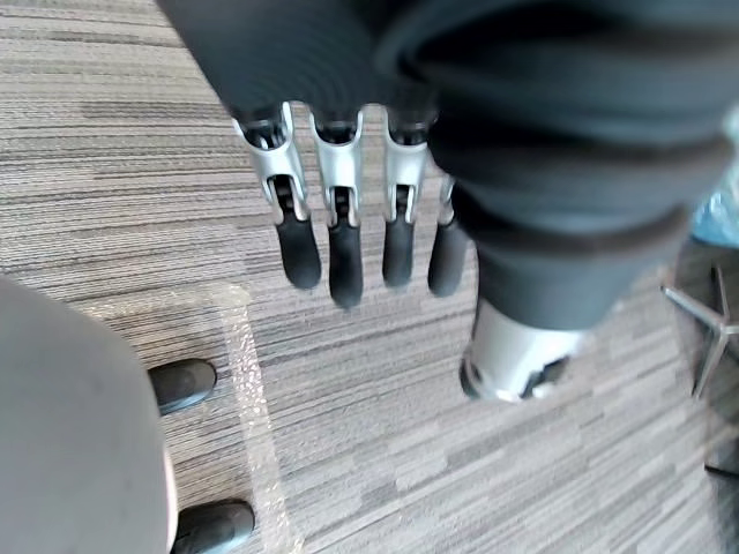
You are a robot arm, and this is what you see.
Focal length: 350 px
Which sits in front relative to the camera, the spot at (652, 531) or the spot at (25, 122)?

The spot at (25, 122)

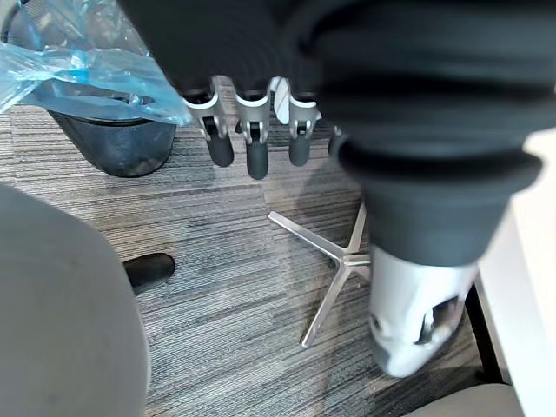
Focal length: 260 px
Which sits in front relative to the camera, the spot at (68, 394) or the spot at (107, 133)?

The spot at (68, 394)

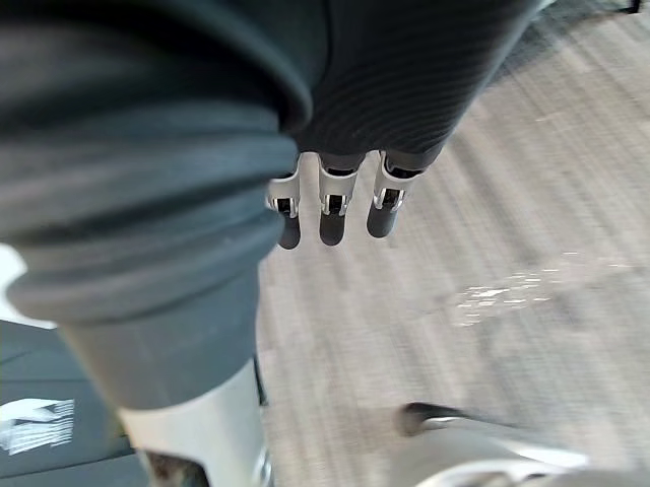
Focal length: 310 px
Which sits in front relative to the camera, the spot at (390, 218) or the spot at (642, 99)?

The spot at (390, 218)

